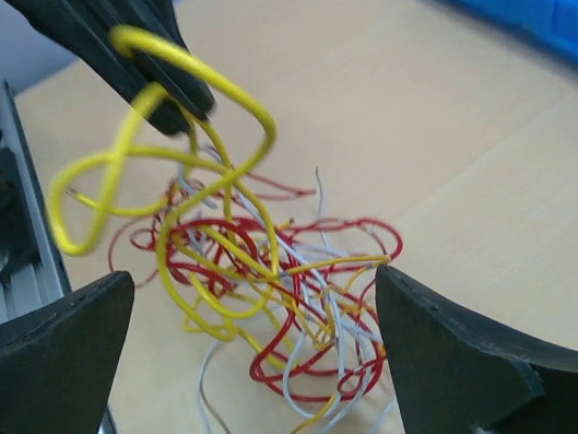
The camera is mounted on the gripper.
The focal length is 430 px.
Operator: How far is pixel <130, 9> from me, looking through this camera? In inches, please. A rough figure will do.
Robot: 4 inches
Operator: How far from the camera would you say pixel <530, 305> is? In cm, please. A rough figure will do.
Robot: 24 centimeters
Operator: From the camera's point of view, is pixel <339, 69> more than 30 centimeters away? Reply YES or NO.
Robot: YES
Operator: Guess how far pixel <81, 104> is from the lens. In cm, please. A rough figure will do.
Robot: 51 centimeters
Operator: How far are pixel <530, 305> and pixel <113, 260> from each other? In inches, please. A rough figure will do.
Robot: 11 inches
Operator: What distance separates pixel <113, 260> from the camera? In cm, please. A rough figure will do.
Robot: 34 centimeters
